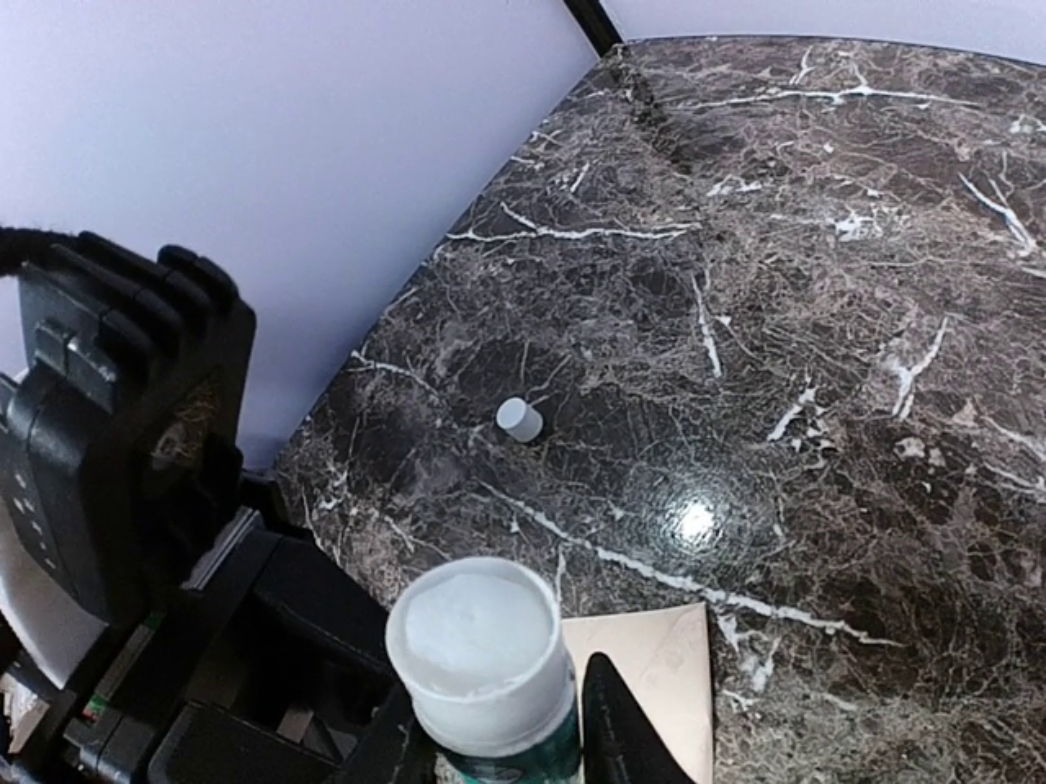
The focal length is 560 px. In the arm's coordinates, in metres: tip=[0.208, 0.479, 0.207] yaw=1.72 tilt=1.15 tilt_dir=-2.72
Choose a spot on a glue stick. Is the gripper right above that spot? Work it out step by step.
Glue stick: at (474, 636)
Spot straight below the gripper: (725, 703)
Gap right in the picture ≈ 0.016 m, ignoring height (the point only appears left of the landing spot because of the viewpoint)
Gap up in the picture ≈ 0.001 m
Picture right, in the arm's axes = (cos(yaw), sin(yaw)) = (cos(1.72), sin(1.72)) = (-0.149, 0.989)
Picture up, in the arm's axes = (-sin(yaw), cos(yaw)) = (-0.989, -0.149)
Move = gap right * picture right + gap up * picture up = 0.016 * (-0.149, 0.989) + 0.001 * (-0.989, -0.149) = (-0.003, 0.016) m
Goal = tip + move = (0.208, 0.479) + (-0.003, 0.016) = (0.205, 0.495) m
Distance to move = sqrt((-0.003)^2 + 0.016^2) = 0.016 m
Lined up (within 0.02 m)? 0.016 < 0.02, so yes
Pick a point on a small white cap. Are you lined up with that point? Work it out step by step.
Small white cap: at (520, 420)
Spot straight below the gripper: (725, 703)
Gap right in the picture ≈ -0.100 m
Gap up in the picture ≈ 0.189 m
Picture right, in the arm's axes = (cos(yaw), sin(yaw)) = (cos(1.72), sin(1.72)) = (-0.149, 0.989)
Picture up, in the arm's axes = (-sin(yaw), cos(yaw)) = (-0.989, -0.149)
Move = gap right * picture right + gap up * picture up = -0.100 * (-0.149, 0.989) + 0.189 * (-0.989, -0.149) = (-0.172, -0.127) m
Goal = tip + move = (0.208, 0.479) + (-0.172, -0.127) = (0.036, 0.352) m
Distance to move = sqrt((-0.172)^2 + (-0.127)^2) = 0.214 m
Lined up (within 0.02 m)? 0.214 >= 0.02, so no
